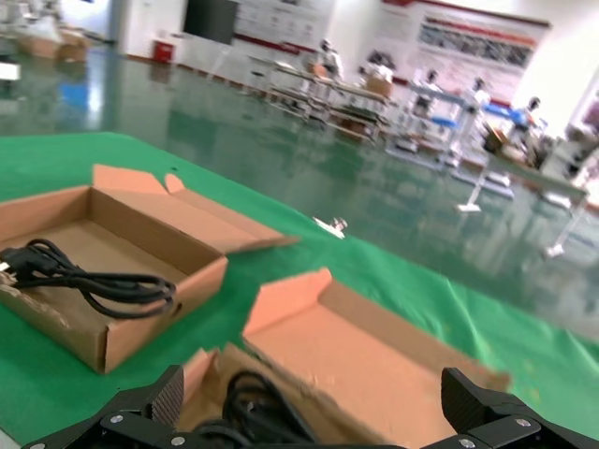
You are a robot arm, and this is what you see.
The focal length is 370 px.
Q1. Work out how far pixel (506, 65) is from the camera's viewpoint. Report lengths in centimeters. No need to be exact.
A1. 405

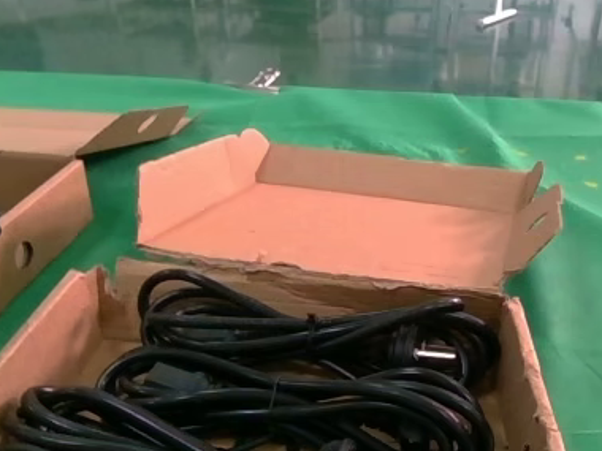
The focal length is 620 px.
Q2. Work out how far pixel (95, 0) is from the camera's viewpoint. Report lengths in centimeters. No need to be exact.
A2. 421

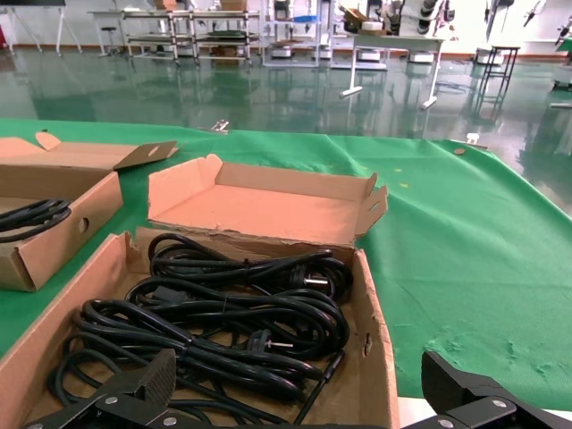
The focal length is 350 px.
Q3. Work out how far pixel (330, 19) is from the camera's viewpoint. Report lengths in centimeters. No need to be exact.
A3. 389

